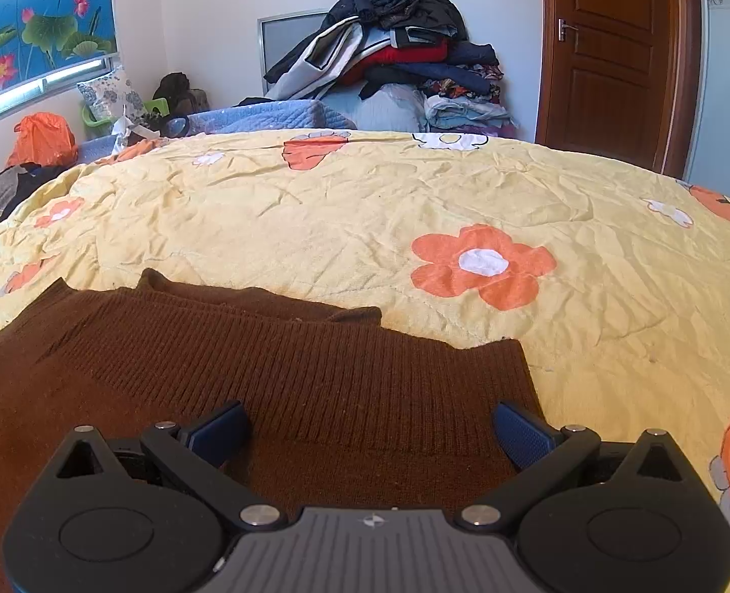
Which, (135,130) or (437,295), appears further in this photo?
(135,130)

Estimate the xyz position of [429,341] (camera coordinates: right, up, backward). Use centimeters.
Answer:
(3.0, -2.1, -17.1)

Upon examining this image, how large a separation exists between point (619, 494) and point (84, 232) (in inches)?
18.90

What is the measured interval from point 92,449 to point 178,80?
306.5cm

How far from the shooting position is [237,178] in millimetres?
402

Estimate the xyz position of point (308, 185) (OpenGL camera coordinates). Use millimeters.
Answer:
(-57, 111, -364)

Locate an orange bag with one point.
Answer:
[41, 138]

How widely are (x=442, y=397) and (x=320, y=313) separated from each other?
0.081m

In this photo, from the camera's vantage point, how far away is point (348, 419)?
0.460ft

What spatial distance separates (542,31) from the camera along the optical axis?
160.7cm

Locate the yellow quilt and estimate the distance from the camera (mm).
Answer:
(427, 207), 306 mm

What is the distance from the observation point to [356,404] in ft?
0.477

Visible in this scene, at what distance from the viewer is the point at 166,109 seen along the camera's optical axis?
208.6 cm

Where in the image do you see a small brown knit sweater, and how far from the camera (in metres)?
(275, 368), 0.159 metres

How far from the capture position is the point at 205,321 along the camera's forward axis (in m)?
0.183

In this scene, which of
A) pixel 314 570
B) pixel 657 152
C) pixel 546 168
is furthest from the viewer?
pixel 657 152

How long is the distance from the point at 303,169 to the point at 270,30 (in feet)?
7.687

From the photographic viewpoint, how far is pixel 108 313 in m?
0.193

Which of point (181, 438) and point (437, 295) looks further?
point (437, 295)

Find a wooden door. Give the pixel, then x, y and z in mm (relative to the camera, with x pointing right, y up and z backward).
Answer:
[614,65], at (1457, 1405, -1552)

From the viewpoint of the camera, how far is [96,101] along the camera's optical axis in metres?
1.650
